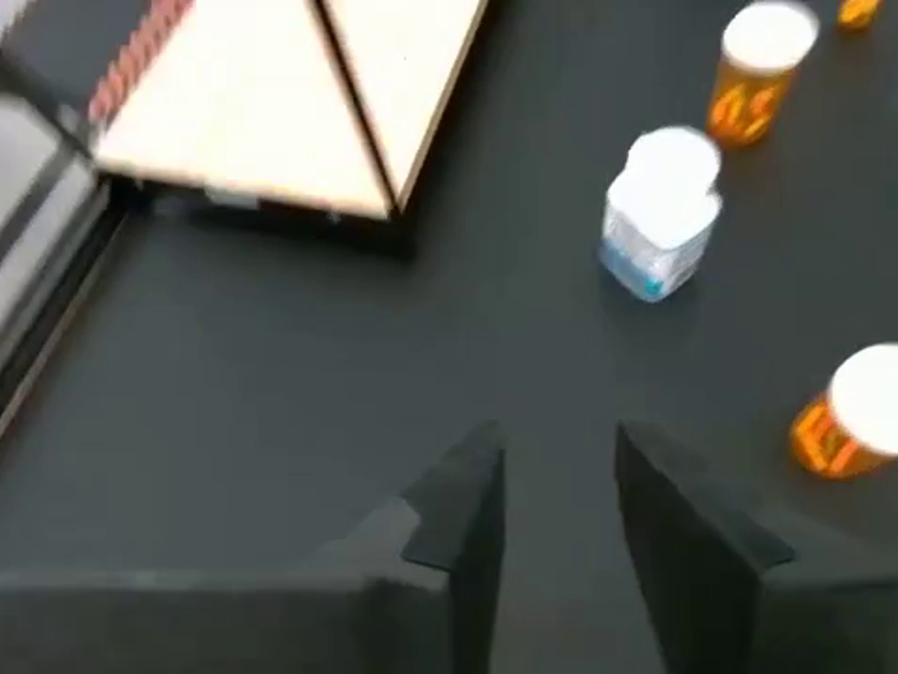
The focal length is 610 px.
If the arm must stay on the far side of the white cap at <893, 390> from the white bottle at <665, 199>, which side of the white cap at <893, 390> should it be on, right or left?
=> right
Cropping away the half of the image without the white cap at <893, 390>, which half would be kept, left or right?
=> right
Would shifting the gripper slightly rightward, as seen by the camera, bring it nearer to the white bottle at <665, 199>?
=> yes
